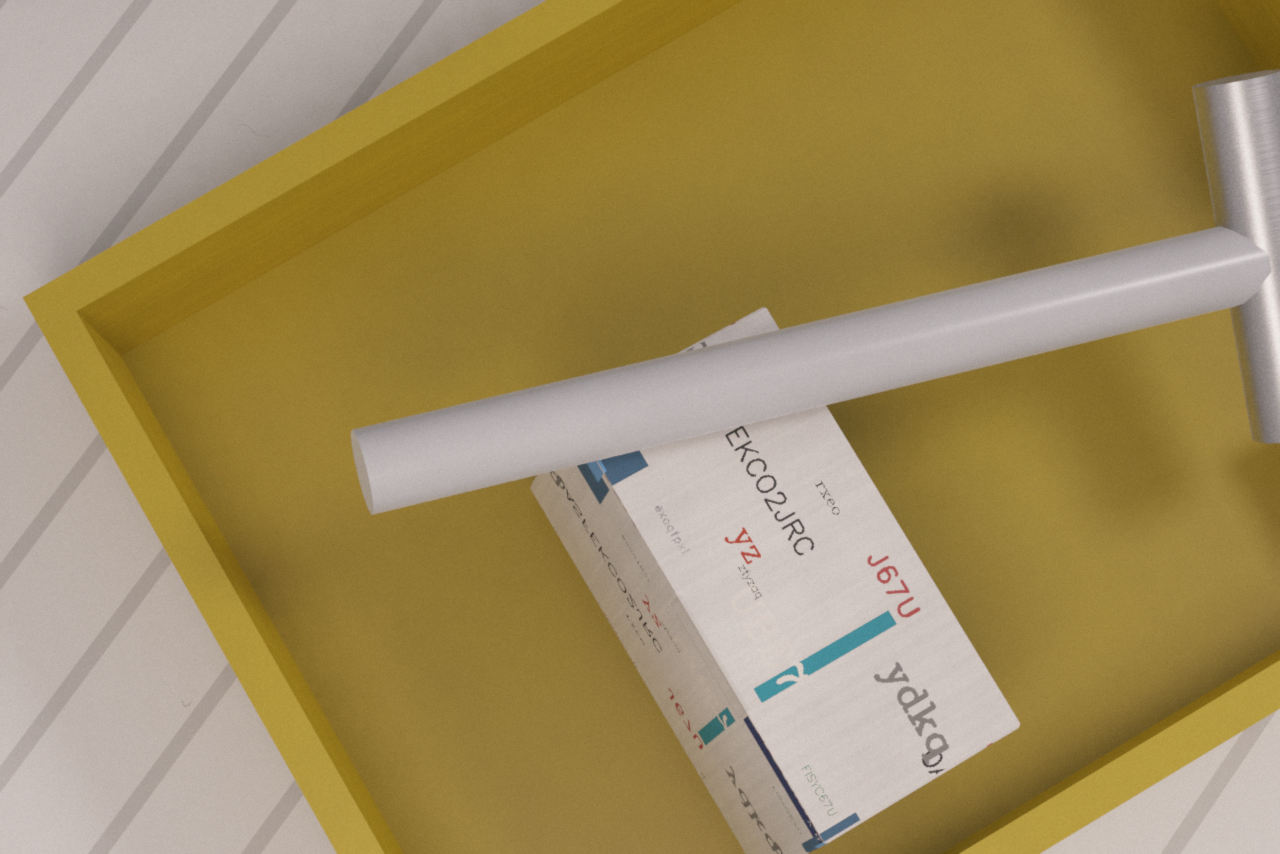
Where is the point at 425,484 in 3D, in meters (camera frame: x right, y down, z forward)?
(-0.060, 0.016, 0.784)

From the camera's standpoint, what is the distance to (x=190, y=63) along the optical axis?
943 millimetres

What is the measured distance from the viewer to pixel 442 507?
3.001 ft

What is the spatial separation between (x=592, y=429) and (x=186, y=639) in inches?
7.54

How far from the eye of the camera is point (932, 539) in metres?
0.912

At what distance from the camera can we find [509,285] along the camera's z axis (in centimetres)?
92.7

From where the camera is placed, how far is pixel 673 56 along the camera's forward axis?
939mm

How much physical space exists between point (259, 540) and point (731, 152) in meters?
0.202

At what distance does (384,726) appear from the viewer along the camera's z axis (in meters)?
0.903

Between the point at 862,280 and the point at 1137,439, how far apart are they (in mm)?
104

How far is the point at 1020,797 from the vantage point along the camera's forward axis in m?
0.898

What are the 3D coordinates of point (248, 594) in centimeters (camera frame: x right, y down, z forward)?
(-12.3, 5.3, 87.9)

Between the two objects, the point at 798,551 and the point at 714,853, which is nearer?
the point at 798,551

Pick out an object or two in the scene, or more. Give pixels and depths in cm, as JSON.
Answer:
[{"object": "hammer", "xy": [888, 339], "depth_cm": 81.2}]

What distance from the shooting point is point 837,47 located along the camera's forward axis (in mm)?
940

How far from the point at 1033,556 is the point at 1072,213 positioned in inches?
4.55
